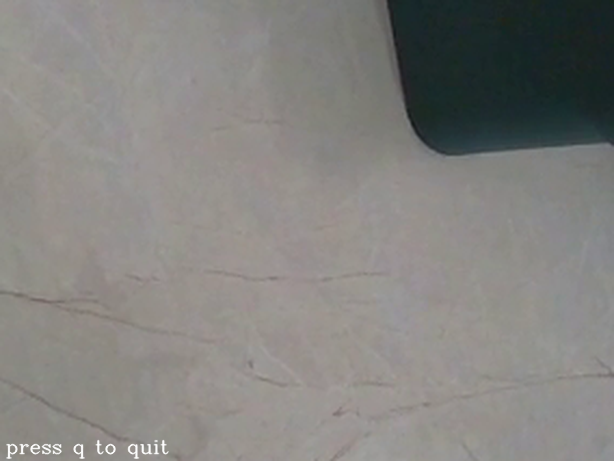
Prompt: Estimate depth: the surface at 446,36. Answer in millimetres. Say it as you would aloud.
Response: one hundred eighty millimetres

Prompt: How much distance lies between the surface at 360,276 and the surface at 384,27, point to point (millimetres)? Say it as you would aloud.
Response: fifty-seven millimetres

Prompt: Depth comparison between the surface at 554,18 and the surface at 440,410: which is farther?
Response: the surface at 440,410

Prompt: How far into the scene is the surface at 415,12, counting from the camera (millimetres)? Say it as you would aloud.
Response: one hundred eighty-nine millimetres

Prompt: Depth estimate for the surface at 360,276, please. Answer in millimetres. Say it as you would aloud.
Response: two hundred millimetres

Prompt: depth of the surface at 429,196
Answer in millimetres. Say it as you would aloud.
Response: two hundred six millimetres

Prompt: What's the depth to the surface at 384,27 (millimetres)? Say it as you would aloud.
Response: two hundred millimetres

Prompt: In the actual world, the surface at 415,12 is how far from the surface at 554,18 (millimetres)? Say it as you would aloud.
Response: forty-six millimetres

